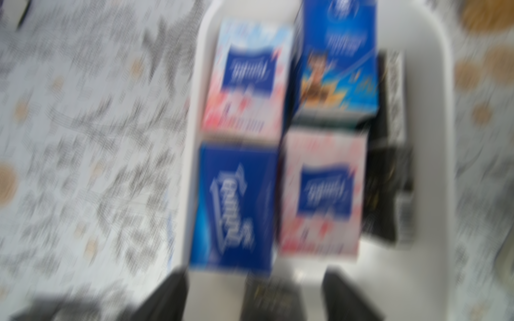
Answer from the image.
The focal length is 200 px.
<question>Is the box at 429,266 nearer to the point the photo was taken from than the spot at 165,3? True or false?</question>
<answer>True</answer>
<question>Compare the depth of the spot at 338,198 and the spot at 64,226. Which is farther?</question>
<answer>The spot at 64,226</answer>
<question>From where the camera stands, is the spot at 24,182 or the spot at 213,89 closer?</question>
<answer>The spot at 213,89</answer>
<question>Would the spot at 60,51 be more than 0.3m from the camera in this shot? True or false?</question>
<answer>False</answer>
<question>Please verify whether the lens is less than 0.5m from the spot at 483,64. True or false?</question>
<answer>True</answer>
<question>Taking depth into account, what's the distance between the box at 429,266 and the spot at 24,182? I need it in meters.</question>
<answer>0.333m</answer>
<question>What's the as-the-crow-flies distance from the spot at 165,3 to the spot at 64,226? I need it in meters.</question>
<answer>0.221m</answer>
